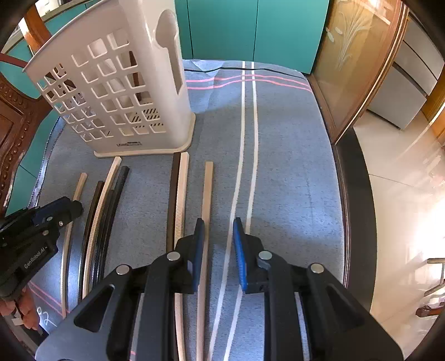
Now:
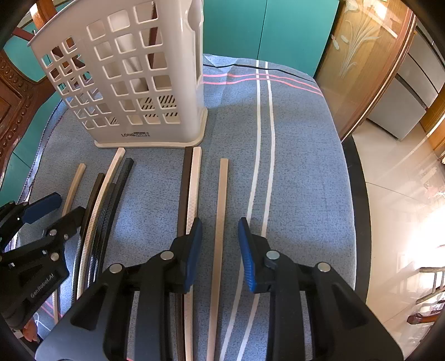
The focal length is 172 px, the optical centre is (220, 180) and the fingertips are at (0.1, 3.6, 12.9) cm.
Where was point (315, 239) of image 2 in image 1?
[299, 236]
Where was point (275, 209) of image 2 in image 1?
[258, 207]
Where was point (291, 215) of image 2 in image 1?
[274, 212]
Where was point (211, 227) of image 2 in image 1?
[204, 227]
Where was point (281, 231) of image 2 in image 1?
[264, 228]
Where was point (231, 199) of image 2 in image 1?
[216, 199]
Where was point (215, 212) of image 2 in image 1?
[201, 212]
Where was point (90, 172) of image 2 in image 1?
[91, 181]
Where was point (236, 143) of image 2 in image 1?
[221, 146]
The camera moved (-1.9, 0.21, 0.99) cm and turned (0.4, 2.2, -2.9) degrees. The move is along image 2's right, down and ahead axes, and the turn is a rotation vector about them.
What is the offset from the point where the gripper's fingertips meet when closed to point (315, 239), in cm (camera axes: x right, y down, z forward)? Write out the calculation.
In image 1: (299, 236)
Lens distortion: too large to triangulate
Depth by eye ≈ 11.5 cm
Right of the camera ≈ 7.6 cm
Down from the camera ≈ 4.7 cm
Offset = (right, down, depth) − fingertips = (7.6, 4.7, 11.5) − (0.1, 3.6, 12.9) = (7.5, 1.1, -1.4) cm
Between the fingers? no
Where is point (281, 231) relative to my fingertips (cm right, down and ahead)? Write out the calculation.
In image 1: (264, 228)
Lens distortion: too large to triangulate
Depth by eye ≈ 12.3 cm
Right of the camera ≈ 4.7 cm
Down from the camera ≈ 4.0 cm
Offset = (right, down, depth) − fingertips = (4.7, 4.0, 12.3) − (0.1, 3.6, 12.9) = (4.6, 0.4, -0.6) cm
Between the fingers? maybe
